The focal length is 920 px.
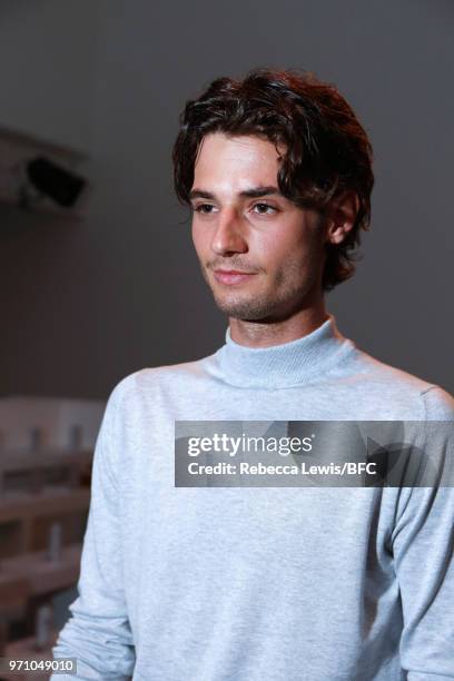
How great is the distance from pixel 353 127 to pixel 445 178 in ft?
1.37

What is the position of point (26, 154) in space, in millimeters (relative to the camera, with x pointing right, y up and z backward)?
(-478, 444, -2201)

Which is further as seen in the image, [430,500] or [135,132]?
[135,132]

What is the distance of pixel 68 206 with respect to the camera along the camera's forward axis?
213cm

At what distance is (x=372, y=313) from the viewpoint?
1.55 metres

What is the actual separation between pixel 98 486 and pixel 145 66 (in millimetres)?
1104

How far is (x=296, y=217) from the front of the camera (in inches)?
39.4

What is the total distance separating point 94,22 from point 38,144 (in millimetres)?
310

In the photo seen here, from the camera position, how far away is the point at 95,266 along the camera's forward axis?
7.07 ft

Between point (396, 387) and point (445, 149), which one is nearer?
point (396, 387)

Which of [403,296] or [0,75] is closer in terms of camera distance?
[403,296]

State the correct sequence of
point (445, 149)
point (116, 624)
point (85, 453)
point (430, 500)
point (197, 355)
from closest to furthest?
point (430, 500) → point (116, 624) → point (445, 149) → point (197, 355) → point (85, 453)

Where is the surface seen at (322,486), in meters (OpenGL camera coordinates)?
(0.10, -0.15, -0.95)

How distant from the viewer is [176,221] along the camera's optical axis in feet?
6.54

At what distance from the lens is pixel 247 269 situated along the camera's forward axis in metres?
0.98

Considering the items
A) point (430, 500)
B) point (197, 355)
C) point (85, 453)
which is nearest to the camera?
point (430, 500)

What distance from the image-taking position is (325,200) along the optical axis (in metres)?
1.02

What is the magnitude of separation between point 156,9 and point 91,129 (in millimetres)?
380

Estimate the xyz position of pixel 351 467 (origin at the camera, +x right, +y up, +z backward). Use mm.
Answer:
(128, -131, -951)

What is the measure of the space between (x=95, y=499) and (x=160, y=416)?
0.14m

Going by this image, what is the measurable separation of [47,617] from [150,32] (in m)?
1.28

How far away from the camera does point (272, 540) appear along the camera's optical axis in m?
0.95

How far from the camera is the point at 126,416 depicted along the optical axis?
1.09 m
